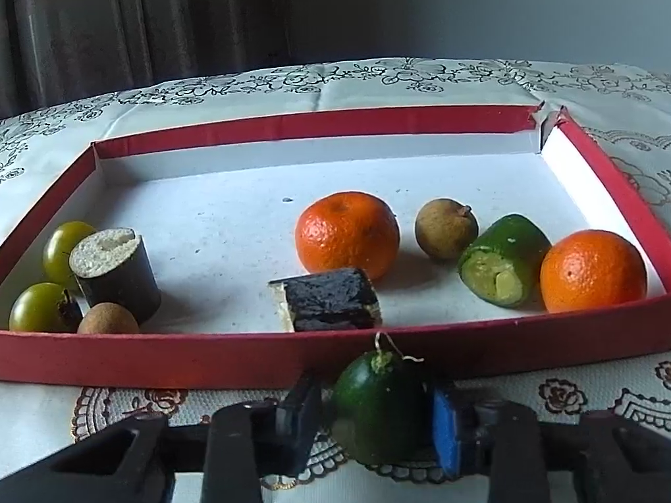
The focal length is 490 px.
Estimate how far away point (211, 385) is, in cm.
16.4
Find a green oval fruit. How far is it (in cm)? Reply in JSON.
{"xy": [47, 308], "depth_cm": 16.1}
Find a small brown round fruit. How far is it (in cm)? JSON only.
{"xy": [446, 225], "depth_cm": 21.5}
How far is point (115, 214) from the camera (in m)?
0.270
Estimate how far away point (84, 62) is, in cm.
64.3
